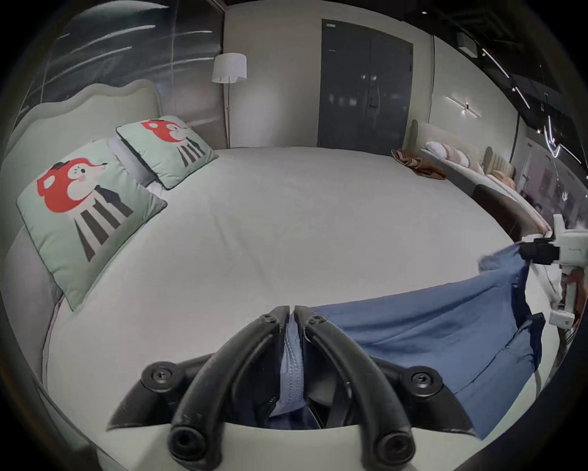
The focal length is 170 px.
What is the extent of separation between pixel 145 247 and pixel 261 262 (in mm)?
289

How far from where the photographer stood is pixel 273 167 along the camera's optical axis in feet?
2.221

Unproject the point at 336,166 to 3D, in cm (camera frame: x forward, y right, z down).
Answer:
(70.4, 18.0, -29.4)

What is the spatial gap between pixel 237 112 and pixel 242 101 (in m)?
0.190

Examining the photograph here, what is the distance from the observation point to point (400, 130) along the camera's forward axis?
2131mm

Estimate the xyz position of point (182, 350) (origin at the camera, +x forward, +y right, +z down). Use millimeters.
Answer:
(167, -148, 154)

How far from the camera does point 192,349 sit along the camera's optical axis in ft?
0.562

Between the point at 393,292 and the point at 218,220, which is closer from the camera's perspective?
the point at 393,292

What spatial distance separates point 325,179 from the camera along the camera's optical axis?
1.893 ft

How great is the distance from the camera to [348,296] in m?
0.242

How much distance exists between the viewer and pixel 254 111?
2020mm

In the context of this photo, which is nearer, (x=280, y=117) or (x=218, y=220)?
(x=218, y=220)

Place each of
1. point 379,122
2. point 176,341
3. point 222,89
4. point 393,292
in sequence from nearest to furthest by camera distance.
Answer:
1. point 176,341
2. point 393,292
3. point 222,89
4. point 379,122

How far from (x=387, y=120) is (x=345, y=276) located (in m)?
2.896

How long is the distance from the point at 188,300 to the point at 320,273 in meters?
0.216

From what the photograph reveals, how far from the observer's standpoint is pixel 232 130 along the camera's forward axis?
216.6 centimetres

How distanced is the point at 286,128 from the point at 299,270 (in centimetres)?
249.0

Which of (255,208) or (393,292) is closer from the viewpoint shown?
(393,292)

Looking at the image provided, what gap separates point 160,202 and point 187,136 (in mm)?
441

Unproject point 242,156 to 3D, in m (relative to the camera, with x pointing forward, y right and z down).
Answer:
(0.832, -0.272, -0.414)

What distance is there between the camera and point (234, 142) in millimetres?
2286

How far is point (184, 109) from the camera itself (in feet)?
3.744

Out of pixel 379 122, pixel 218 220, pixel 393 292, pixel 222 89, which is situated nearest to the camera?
pixel 393 292
